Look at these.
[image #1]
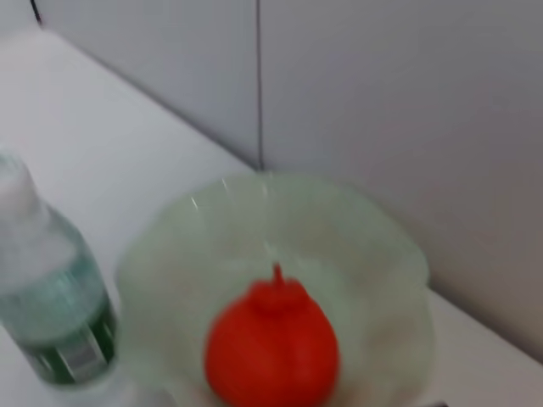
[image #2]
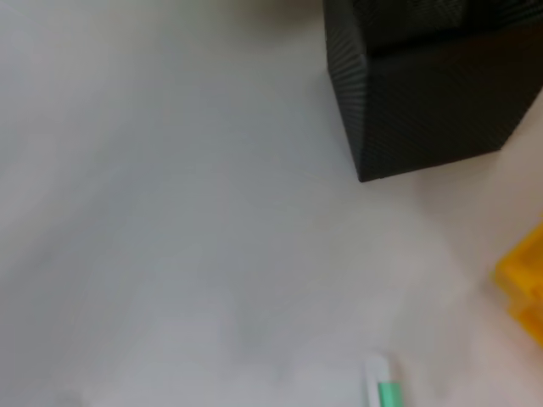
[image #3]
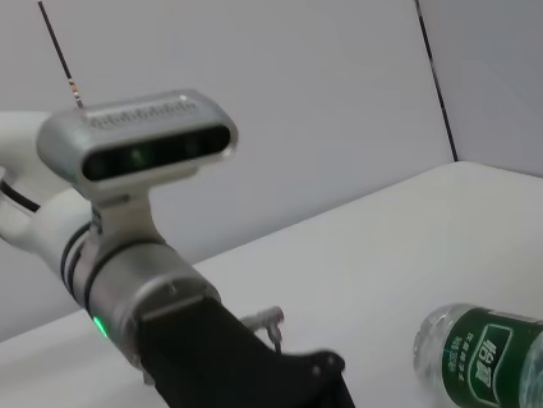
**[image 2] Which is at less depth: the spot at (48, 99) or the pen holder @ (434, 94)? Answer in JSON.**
{"result": "pen holder @ (434, 94)"}

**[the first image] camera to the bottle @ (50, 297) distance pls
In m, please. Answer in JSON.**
{"result_m": 0.278}

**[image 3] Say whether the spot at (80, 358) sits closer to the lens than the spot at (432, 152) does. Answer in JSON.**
{"result": true}

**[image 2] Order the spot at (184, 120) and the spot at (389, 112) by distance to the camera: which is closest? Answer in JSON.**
{"result": "spot at (389, 112)"}

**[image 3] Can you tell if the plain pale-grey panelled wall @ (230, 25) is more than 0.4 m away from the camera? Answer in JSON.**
{"result": true}

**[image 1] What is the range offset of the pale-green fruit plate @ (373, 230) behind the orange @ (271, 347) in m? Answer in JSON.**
{"result_m": 0.083}

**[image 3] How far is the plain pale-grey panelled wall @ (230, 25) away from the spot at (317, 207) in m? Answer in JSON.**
{"result_m": 0.241}

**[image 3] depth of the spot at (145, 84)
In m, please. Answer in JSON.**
{"result_m": 0.876}

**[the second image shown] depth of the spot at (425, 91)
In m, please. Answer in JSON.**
{"result_m": 0.189}

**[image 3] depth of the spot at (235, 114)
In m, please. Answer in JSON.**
{"result_m": 0.902}

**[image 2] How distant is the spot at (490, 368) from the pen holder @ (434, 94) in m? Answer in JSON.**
{"result_m": 0.123}

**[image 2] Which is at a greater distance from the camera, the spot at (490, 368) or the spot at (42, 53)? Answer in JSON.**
{"result": "spot at (42, 53)"}

